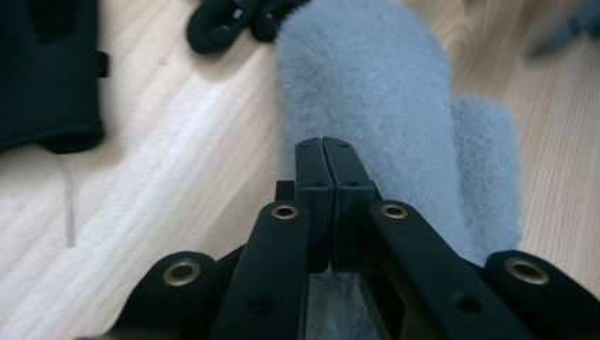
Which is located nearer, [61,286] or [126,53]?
[61,286]

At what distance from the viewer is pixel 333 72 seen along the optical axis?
0.460ft

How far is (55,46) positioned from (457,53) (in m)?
0.206

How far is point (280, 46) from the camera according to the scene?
146 millimetres

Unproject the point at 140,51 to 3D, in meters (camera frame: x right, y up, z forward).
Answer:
(-0.074, 0.055, 0.142)

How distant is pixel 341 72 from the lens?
0.140 m

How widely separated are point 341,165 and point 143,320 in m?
0.064

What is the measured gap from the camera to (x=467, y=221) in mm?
132

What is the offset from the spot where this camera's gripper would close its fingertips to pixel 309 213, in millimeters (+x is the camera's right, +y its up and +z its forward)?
(-8, -4, -37)

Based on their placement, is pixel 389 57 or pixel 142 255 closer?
pixel 142 255

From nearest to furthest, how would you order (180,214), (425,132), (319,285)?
(319,285) < (180,214) < (425,132)

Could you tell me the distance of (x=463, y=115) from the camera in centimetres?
16.1

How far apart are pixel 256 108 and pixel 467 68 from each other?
0.426 ft

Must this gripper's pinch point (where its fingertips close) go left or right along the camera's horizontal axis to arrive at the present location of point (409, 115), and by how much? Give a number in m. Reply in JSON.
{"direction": "right", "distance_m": 0.040}

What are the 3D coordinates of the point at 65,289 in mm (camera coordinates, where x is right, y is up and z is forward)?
(-79, -41, 104)

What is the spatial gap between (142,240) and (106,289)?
0.019 meters

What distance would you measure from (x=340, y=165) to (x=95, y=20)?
0.127m

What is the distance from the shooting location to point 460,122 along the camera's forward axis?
0.159 m

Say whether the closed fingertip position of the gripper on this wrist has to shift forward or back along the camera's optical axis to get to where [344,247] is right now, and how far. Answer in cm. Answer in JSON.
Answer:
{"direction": "back", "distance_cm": 2.7}

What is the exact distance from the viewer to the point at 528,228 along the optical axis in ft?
0.477

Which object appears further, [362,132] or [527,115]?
[527,115]

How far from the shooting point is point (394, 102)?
0.462 ft

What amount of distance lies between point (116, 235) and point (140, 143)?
38 mm

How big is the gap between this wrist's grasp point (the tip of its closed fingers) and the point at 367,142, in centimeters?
3.0

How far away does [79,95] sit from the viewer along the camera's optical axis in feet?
0.375

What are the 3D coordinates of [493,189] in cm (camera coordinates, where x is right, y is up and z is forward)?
(9.0, -0.9, 14.0)

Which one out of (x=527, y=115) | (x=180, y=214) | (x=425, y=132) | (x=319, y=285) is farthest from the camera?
(x=527, y=115)
